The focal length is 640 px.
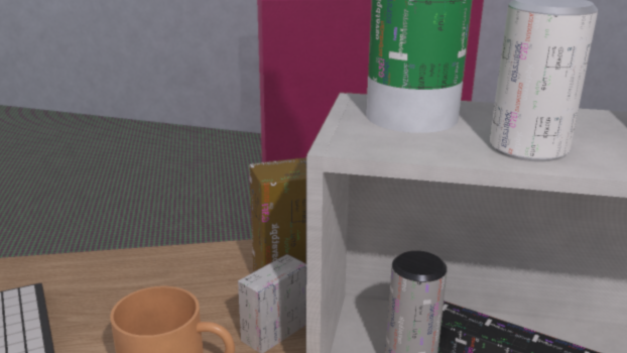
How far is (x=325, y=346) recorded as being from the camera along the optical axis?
25.44 inches

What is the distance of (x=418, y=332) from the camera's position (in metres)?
0.615

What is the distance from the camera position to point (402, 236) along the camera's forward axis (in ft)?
2.445

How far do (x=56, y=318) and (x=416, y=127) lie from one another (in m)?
0.492

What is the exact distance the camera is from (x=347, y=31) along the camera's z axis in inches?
86.23

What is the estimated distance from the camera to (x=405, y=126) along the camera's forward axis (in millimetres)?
584

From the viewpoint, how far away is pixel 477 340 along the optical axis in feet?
2.167

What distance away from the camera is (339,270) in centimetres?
71.0

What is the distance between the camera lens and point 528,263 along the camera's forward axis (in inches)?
28.69

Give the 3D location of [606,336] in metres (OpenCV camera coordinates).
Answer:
(0.334, 0.182, 0.724)

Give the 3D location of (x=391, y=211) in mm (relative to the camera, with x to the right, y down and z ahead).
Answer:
(89, 40, 735)

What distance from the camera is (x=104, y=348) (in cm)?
72.0

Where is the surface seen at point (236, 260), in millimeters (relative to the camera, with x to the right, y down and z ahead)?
(-107, 117, 893)

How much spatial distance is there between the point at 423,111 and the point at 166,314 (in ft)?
1.157
